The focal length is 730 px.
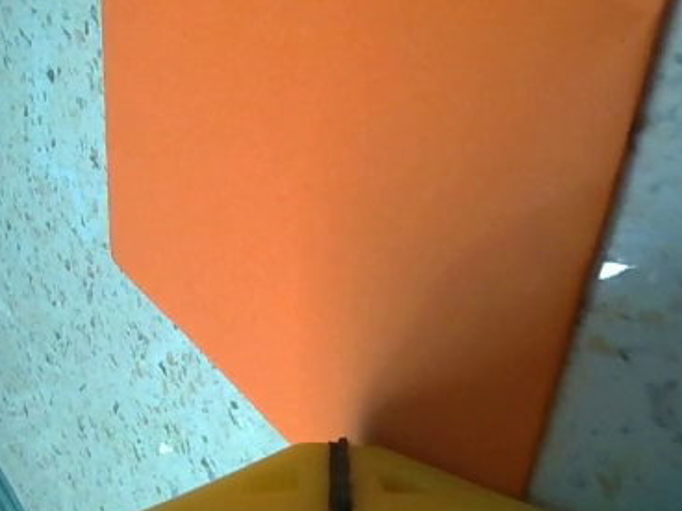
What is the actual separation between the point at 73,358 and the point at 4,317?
6.4cm

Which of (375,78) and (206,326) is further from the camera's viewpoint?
(206,326)

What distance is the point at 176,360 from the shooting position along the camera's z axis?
0.452 ft

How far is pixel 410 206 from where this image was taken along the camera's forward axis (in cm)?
7.9

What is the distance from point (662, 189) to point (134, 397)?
0.13 m

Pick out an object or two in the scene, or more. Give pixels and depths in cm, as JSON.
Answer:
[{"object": "flat paper", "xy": [382, 76], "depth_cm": 7.7}]

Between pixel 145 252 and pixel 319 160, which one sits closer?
pixel 319 160

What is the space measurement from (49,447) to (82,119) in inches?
5.17

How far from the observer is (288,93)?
90 mm

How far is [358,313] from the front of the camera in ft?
0.30

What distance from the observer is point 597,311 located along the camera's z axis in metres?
0.07

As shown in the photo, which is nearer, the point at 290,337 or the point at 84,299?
the point at 290,337

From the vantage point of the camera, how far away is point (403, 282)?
0.08 meters

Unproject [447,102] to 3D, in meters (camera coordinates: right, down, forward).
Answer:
(0.010, -0.015, 0.071)

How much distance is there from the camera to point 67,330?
0.613 ft

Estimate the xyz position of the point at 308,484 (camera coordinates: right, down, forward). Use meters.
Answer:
(-0.003, 0.024, 0.079)

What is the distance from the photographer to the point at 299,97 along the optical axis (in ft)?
0.29
